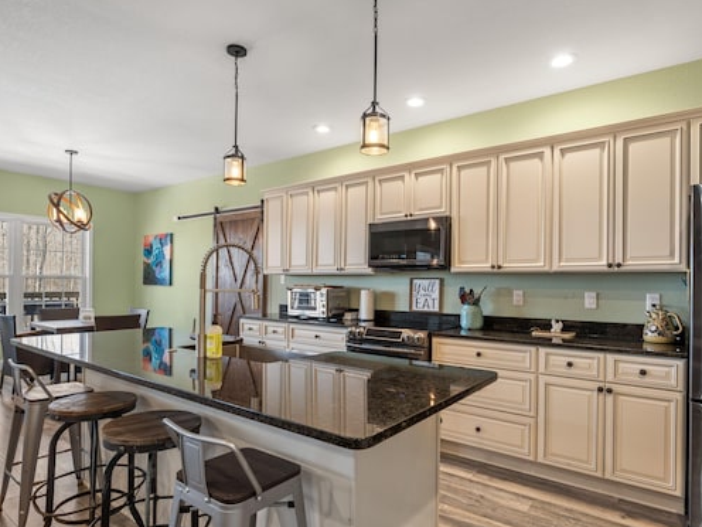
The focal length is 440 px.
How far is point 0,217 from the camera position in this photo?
6034mm

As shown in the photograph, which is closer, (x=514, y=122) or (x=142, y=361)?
(x=142, y=361)

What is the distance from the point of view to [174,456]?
2.08 m

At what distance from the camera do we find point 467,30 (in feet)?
8.43

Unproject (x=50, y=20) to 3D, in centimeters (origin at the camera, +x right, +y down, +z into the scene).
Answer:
(-171, -138, 257)

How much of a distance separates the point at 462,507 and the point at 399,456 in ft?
4.14

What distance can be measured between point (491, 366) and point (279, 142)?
10.3 ft

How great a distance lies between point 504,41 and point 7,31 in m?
2.98

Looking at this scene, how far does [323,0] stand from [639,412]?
2.86m

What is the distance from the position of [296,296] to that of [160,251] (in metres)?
3.34

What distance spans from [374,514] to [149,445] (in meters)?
0.87

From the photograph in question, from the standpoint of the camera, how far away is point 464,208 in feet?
11.4

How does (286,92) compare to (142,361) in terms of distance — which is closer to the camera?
(142,361)

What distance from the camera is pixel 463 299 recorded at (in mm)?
3612

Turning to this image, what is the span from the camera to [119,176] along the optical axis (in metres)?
6.30

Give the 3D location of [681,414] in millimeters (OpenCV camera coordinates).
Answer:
(1788, 816, 2318)

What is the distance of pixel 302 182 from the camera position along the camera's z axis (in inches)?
196

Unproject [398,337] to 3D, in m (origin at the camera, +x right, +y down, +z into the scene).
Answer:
(0.37, 0.58, 3.40)

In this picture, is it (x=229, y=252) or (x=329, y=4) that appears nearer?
(x=329, y=4)

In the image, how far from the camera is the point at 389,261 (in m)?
3.84

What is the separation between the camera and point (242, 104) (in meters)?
3.73

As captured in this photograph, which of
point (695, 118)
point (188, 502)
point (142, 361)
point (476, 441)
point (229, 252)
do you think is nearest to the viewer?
point (188, 502)

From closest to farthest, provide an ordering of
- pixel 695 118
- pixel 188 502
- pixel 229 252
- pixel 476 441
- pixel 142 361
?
pixel 188 502
pixel 142 361
pixel 695 118
pixel 476 441
pixel 229 252
